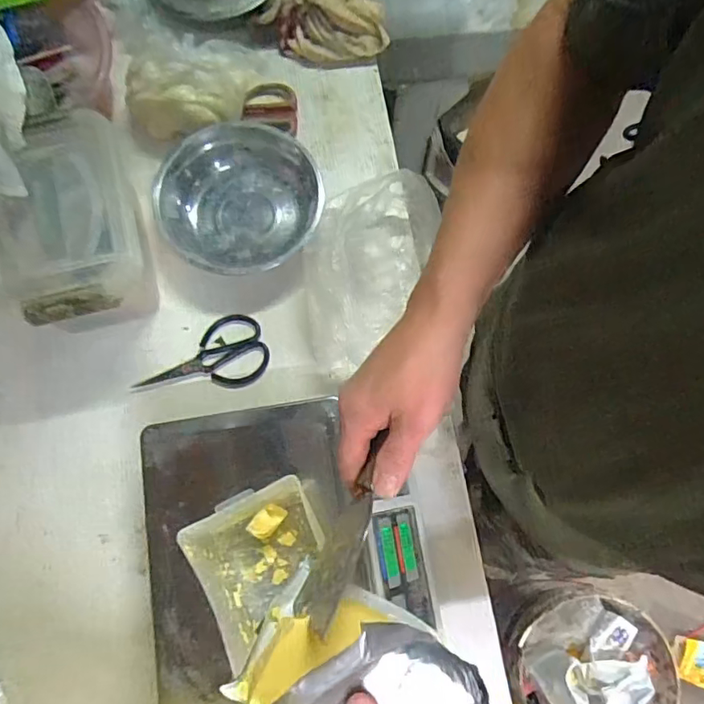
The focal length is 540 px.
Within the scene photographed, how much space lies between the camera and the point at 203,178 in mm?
795

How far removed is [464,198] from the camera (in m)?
0.381

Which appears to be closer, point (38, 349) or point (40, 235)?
point (40, 235)

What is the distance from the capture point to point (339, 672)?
30.0cm

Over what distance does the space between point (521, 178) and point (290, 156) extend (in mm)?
494

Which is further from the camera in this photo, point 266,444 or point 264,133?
point 264,133

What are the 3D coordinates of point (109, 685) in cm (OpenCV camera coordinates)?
(-29.1, 40.4, 63.6)

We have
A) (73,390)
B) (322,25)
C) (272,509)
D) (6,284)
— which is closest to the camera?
(272,509)

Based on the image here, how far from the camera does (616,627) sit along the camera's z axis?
3.270 ft

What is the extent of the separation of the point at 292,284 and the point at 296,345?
95mm

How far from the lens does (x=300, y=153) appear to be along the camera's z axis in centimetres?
78.8

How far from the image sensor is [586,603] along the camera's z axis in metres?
1.017

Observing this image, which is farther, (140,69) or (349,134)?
(349,134)

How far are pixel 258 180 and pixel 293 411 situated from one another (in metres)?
0.392

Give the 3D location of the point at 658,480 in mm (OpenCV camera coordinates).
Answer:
(173, 73, 291)

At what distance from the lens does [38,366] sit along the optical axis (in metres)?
0.729

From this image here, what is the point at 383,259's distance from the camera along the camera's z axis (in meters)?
0.725

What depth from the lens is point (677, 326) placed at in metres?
0.252

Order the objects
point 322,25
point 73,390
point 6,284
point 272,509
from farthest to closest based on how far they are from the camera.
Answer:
point 322,25
point 73,390
point 6,284
point 272,509

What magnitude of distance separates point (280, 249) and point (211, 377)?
8.35 inches

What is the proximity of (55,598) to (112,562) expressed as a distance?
75mm

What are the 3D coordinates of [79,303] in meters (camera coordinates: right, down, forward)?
(-0.302, -0.052, 0.613)

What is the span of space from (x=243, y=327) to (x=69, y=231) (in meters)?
0.230
